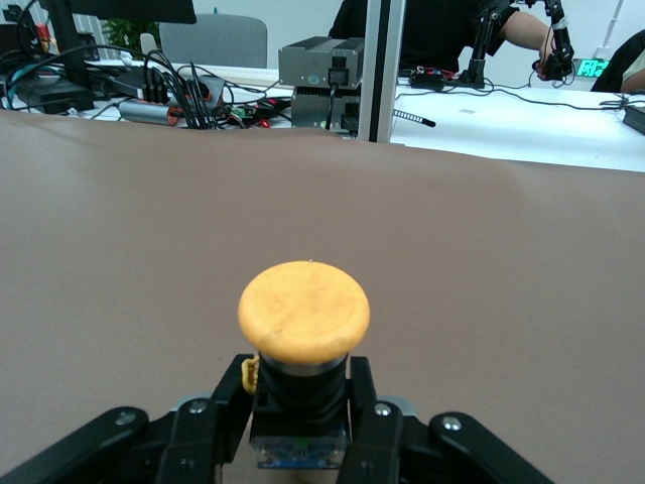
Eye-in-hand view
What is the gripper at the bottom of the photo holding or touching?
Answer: It is holding a black object with a round yellow top.
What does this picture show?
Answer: A black robot gripper holds a black object with a round yellow top over a plain brown surface, with a cluttered desk of cables and electronics, a white table and people partly in view behind.
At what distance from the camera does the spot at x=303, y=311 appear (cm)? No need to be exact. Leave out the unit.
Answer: 12
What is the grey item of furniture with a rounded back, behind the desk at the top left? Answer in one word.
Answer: Chair
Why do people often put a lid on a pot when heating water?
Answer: A lid traps heat and steam, so the water boils sooner.
